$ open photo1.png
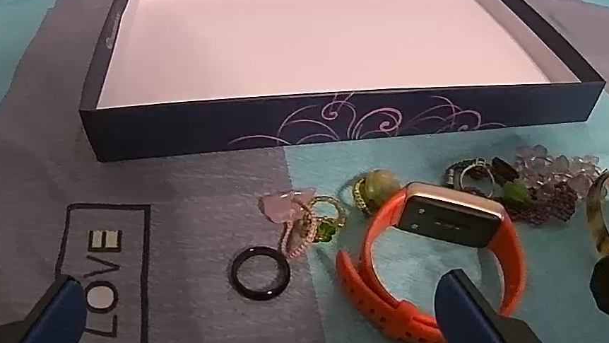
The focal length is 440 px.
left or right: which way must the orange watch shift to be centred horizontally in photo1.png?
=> left
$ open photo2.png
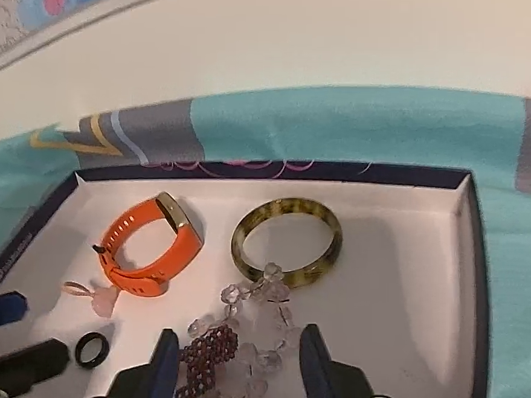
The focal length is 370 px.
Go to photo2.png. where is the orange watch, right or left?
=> left
